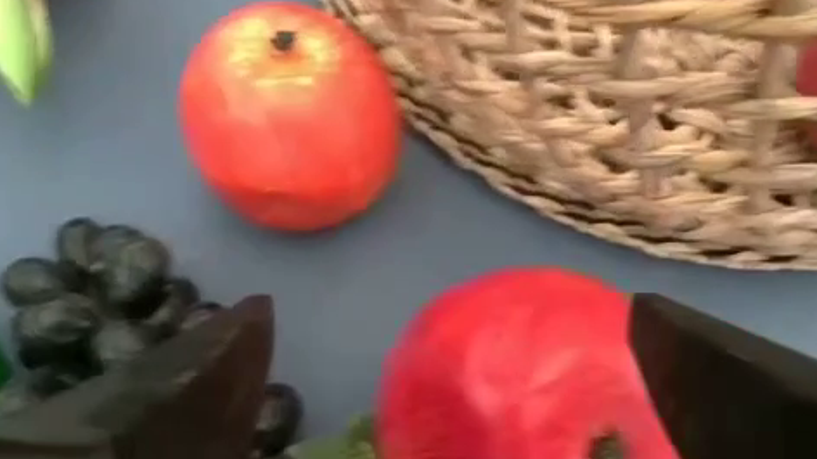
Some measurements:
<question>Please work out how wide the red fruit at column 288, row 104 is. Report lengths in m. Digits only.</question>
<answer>0.07</answer>
